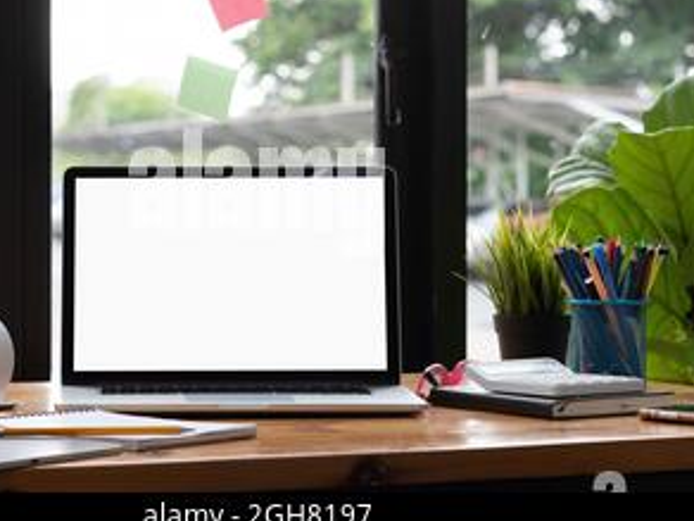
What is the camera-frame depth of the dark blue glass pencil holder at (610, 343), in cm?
189.2
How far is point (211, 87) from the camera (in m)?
2.35
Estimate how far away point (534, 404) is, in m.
1.69
